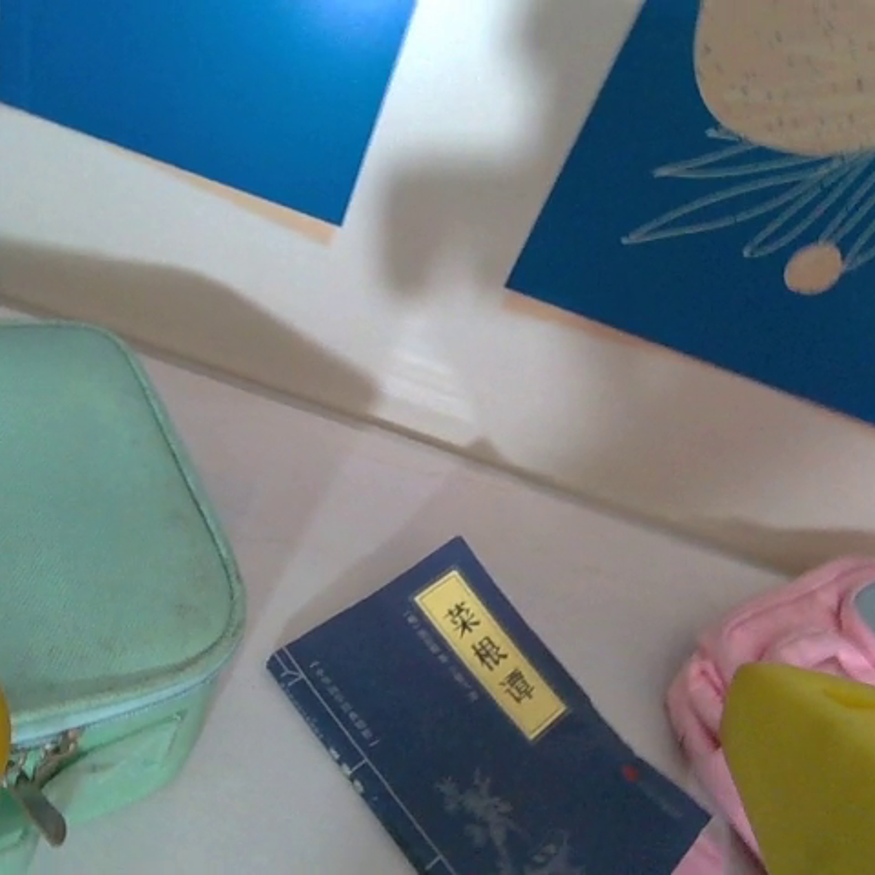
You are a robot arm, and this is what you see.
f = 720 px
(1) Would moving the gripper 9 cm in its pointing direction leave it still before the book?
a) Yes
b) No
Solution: a)
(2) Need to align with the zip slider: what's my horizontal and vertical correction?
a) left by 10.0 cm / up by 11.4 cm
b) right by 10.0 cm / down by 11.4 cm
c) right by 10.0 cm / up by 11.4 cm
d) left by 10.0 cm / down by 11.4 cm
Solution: d)
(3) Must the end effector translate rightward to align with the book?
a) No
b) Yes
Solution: b)
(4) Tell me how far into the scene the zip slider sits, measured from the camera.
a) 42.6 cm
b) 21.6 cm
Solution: b)
